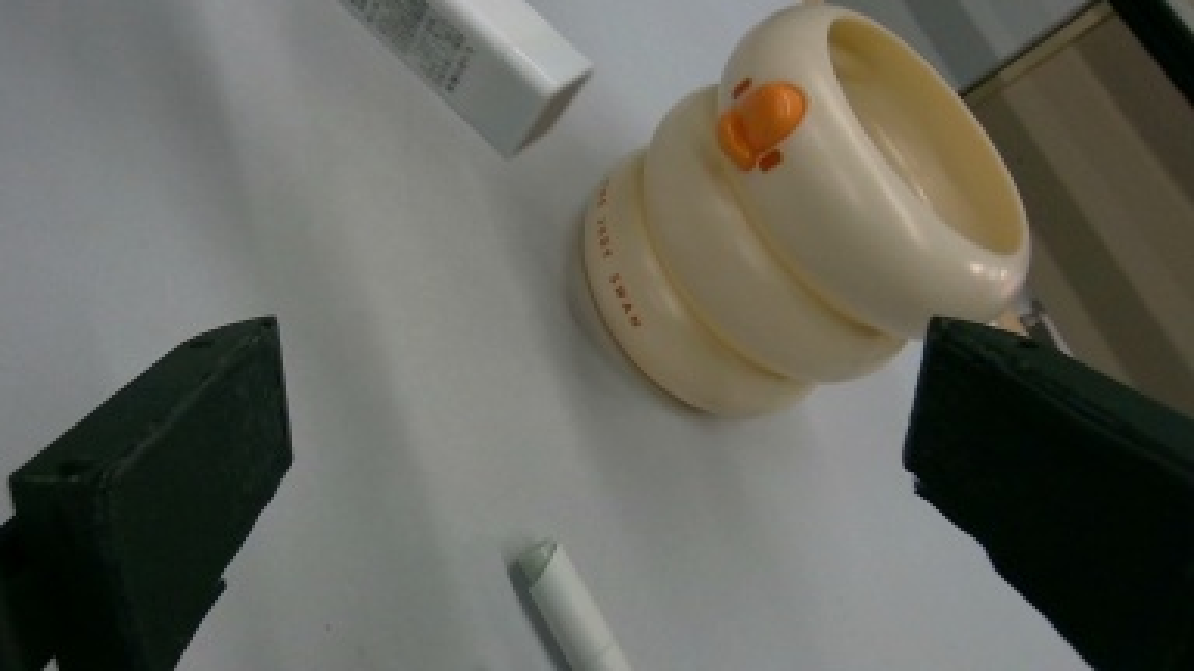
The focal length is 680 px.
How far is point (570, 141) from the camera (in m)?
0.260
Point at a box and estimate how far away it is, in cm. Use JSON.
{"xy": [436, 26], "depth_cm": 12.4}
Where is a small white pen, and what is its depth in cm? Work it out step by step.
Position in the image: (570, 610)
Edges: (548, 626), (594, 600)
Apparent span = √((594 - 548)² + (626 - 600)²) = 53 px
True span ≈ 1.3 cm
Depth = focal length × true span / apparent span = 680 × 1.3 / 53 = 16.7 cm
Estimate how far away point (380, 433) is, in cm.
16.8
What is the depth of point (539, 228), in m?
0.230
